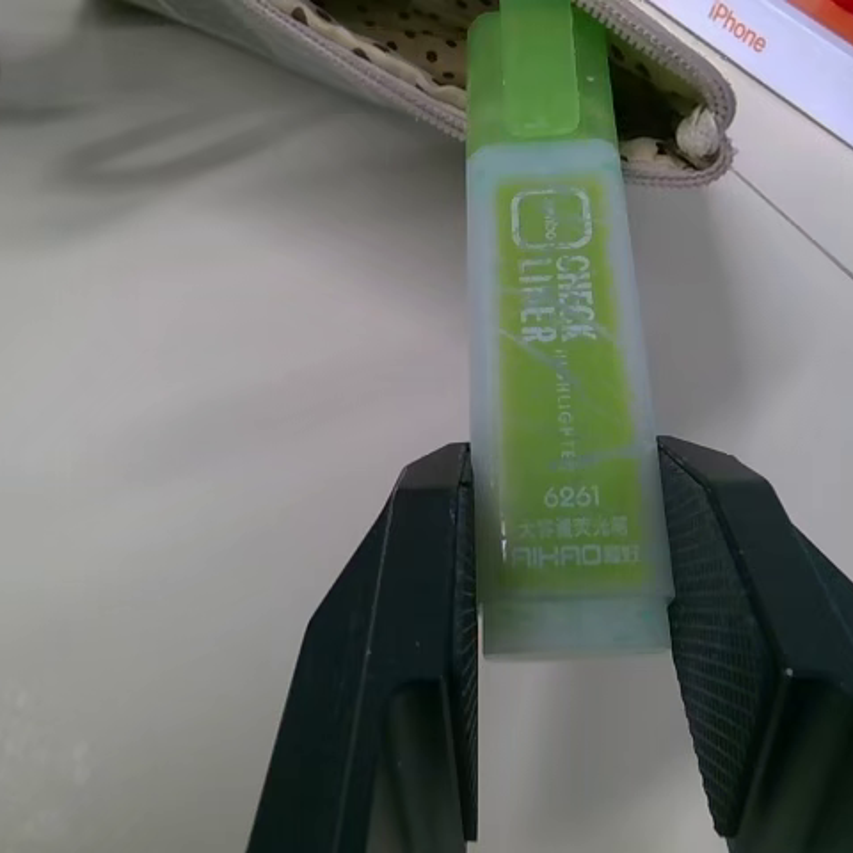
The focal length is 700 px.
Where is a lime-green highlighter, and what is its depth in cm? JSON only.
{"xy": [562, 336], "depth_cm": 9.5}
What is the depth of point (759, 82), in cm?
30.5
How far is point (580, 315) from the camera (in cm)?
9.6
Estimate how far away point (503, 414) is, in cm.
9.2
